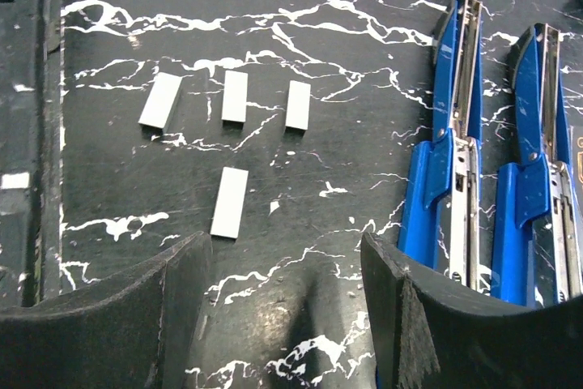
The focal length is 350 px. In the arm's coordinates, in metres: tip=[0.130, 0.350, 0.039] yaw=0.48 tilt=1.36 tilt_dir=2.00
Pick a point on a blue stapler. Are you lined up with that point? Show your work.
Blue stapler: pixel (536, 190)
Going straight down, the gripper lands at: (272, 257)
Error right in the image ≈ 0.151 m
Error up in the image ≈ 0.045 m
Image right, in the arm's axes = (cos(yaw), sin(yaw)) = (cos(0.48), sin(0.48)) = (0.887, 0.462)
Image up, in the arm's axes = (-sin(yaw), cos(yaw)) = (-0.462, 0.887)
Move = error right × image right + error up × image up = 0.151 × (0.887, 0.462) + 0.045 × (-0.462, 0.887) = (0.113, 0.110) m
New position = tip + move = (0.130, 0.350) + (0.113, 0.110) = (0.243, 0.460) m
Distance to move = √(0.113² + 0.110²) = 0.158 m
Lined up (within 0.02 m)? 0.158 ≥ 0.02, so no
